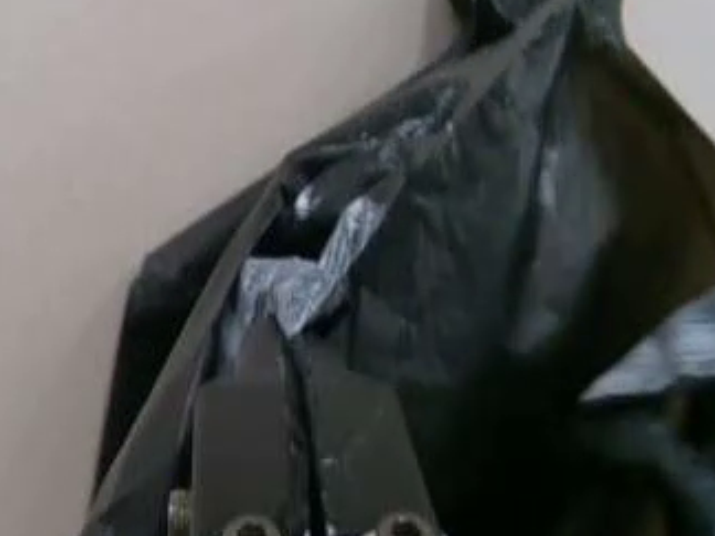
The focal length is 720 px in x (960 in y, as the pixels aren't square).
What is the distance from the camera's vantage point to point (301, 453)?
110 mm

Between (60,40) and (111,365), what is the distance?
0.107m

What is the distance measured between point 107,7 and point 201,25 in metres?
0.041

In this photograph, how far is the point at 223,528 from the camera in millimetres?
92

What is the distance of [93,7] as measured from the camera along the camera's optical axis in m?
0.288

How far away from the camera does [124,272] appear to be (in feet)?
1.004

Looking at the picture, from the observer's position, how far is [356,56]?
1.114 feet

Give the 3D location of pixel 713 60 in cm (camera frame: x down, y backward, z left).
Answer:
(-8.0, -42.7, -18.4)

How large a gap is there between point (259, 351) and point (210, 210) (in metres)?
0.196

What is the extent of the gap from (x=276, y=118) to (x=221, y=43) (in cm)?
3.5

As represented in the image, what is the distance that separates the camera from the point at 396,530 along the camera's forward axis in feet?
0.300

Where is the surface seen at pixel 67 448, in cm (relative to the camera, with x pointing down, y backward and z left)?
(6.1, -30.5, 13.1)

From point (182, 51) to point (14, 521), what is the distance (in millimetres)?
175

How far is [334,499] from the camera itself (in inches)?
3.83

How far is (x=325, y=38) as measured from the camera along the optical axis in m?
0.332

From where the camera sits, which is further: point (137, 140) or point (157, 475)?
point (137, 140)

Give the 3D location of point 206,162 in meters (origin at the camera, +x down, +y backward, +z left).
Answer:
(-0.035, -0.316, 0.067)

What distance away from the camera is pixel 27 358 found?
29.3 cm

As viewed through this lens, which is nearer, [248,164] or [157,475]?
[157,475]

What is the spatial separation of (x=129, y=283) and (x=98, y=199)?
3.1 cm
